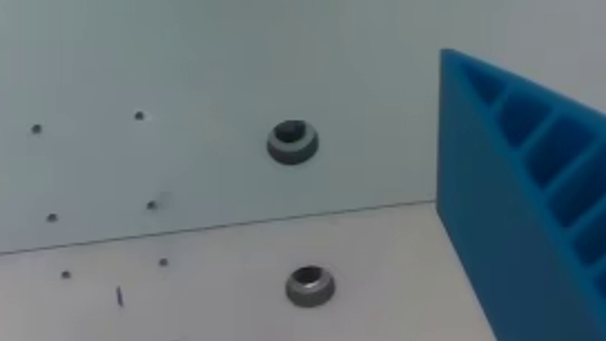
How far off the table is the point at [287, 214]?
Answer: 0.0 cm
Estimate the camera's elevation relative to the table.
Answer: 42.1 cm
